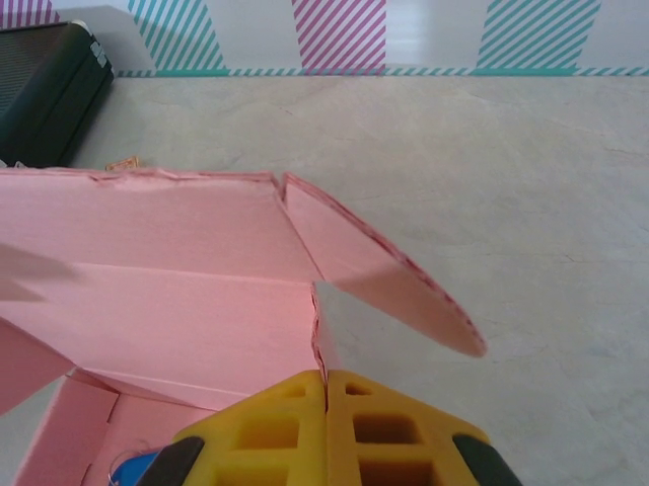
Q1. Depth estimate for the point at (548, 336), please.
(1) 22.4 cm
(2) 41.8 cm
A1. 1

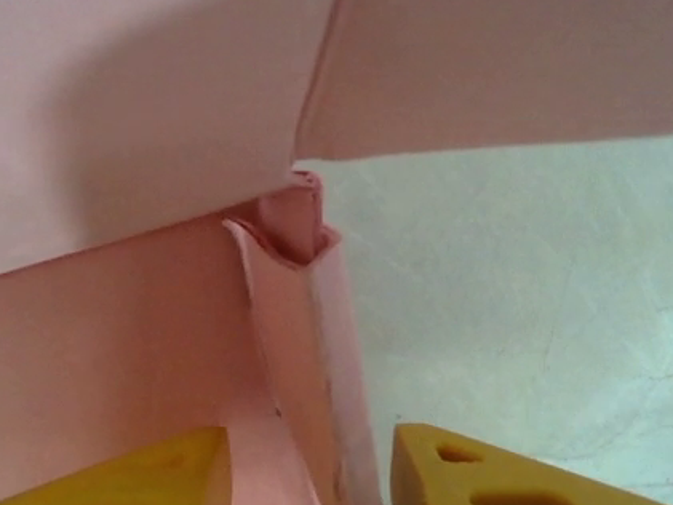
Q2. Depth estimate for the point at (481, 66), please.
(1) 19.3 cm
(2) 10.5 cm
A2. 2

